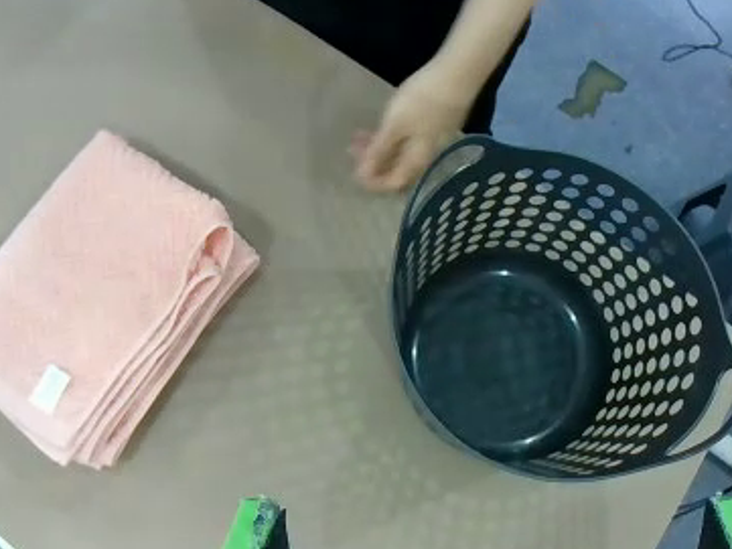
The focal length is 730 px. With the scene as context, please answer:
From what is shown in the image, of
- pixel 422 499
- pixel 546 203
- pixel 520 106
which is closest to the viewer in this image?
pixel 546 203

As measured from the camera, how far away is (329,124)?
0.75 metres

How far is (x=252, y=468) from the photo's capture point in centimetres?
64.6

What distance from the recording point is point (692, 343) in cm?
52.4

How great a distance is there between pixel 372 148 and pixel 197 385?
0.893 feet

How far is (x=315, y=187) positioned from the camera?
2.380ft

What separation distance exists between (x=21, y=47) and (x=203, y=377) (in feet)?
1.46

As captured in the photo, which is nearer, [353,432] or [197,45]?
[353,432]

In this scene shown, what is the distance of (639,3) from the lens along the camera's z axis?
190.0 cm

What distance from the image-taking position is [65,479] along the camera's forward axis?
0.63 metres

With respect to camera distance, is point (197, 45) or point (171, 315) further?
point (197, 45)

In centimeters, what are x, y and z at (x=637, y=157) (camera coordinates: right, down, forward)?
(68.2, -30.8, 176.0)

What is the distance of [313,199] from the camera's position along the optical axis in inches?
28.41

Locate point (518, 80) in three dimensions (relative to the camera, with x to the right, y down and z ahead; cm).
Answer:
(37.5, -49.8, 179.1)

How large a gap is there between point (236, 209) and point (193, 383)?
0.571 feet

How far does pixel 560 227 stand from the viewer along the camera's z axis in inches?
24.28

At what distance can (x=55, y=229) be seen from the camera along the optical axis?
25.22 inches

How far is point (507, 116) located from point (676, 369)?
131.0 cm

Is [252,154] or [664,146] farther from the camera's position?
[664,146]

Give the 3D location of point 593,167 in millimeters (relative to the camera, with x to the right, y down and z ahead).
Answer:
(170, -83, 532)

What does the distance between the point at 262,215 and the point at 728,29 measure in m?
1.80

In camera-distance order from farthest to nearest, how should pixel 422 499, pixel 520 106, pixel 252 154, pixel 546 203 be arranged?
1. pixel 520 106
2. pixel 252 154
3. pixel 422 499
4. pixel 546 203

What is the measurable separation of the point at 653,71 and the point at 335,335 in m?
1.53
